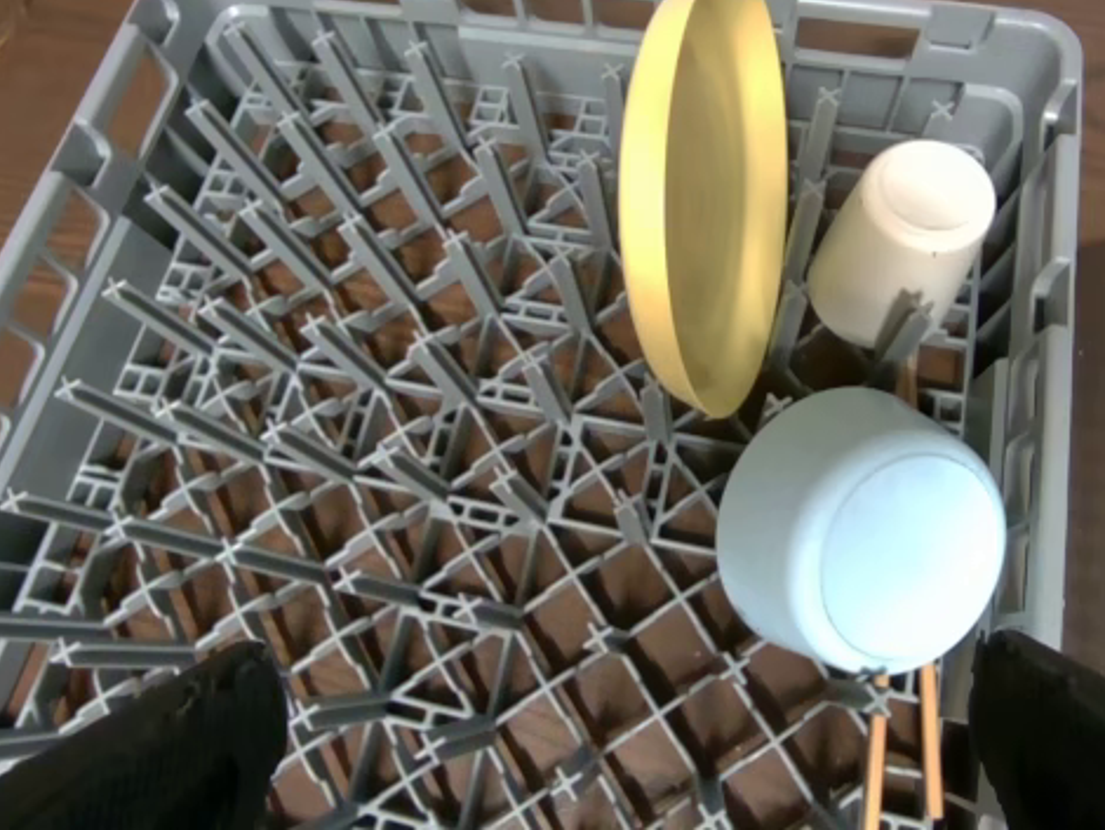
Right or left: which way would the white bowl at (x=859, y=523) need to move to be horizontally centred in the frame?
Left.
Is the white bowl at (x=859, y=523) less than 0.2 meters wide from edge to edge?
Yes.
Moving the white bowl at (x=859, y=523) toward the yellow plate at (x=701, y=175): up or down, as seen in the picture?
Up.
